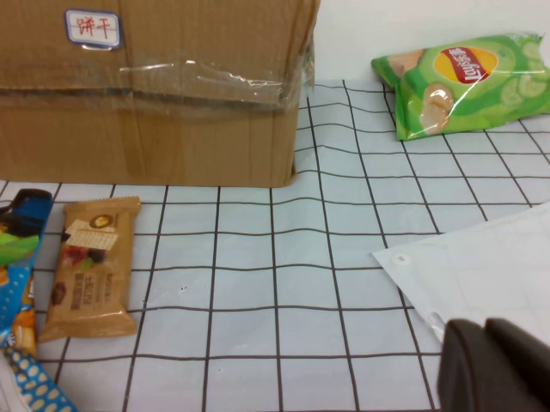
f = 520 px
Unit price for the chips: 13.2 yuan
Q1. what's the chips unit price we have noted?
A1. The noted unit price for the chips is 13.2 yuan.

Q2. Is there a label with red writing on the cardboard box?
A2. Yes, there's a white label with red characters on it.

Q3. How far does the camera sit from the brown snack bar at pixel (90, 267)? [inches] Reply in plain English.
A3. That's 15.9 in.

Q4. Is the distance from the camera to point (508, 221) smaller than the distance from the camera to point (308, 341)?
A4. No

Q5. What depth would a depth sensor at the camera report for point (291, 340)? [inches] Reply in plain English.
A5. About 15.0 in from the camera.

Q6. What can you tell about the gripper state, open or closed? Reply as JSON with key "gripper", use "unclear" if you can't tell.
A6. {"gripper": "unclear"}

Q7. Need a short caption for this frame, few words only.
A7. Snacks and box on grid-patterned surface

